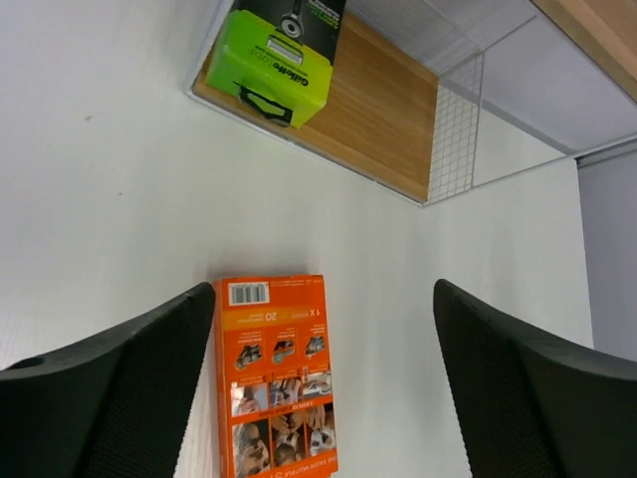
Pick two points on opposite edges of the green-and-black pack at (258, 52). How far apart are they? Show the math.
Actual size ≈ 10.7 cm
Edges: (216, 44), (333, 66)
Size in pixels = √((333 - 216)² + (66 - 44)²) = 119 px
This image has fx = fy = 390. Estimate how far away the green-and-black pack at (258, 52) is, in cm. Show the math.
Depth = focal length · actual size / size in pixels = 390 · 10.7 / 119 = 35.1 cm
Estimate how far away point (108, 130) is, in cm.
31.3
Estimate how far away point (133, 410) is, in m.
0.088
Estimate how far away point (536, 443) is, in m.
0.077
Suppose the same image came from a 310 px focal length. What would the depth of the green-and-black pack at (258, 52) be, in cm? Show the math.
Depth = focal length · actual size / size in pixels = 310 · 10.7 / 119 = 27.9 cm
